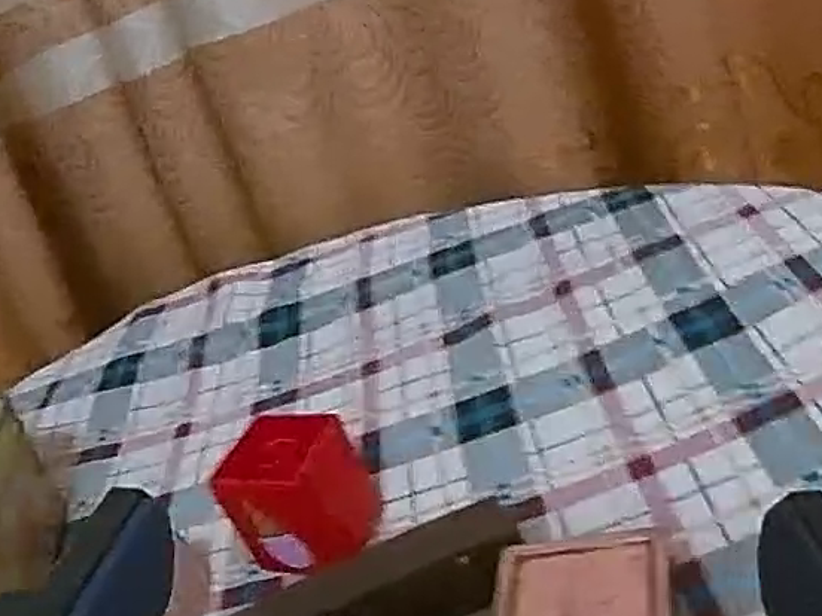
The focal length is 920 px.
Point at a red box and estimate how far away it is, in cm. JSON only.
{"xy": [298, 490], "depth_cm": 24.3}
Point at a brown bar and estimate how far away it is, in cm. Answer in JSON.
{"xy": [422, 578], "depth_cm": 22.1}
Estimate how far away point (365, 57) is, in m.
0.472
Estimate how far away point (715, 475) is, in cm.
24.7
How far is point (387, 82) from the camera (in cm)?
47.8
